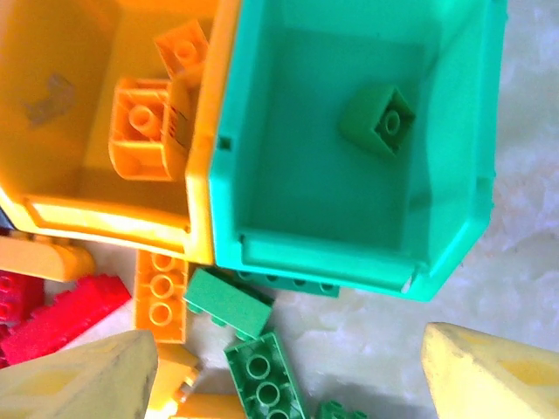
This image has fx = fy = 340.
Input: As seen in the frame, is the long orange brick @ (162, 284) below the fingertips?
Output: no
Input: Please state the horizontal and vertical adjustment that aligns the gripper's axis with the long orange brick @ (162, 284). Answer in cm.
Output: left 7.5 cm, down 5.5 cm
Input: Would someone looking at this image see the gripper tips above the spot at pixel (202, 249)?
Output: no
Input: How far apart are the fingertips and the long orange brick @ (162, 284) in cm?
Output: roughly 13.5 cm
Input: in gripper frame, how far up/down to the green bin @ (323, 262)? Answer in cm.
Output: down 3.0 cm
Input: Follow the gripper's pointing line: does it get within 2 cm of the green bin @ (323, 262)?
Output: no
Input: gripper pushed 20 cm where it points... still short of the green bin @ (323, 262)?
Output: no
